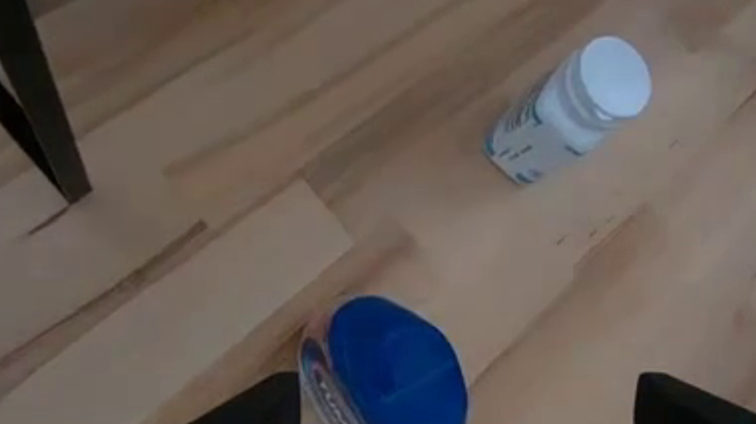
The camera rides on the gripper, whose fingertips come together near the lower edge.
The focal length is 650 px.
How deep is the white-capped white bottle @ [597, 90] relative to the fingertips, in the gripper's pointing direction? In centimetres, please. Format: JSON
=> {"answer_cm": 20.0}
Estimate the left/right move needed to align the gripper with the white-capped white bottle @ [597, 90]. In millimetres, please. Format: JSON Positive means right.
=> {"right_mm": 68}
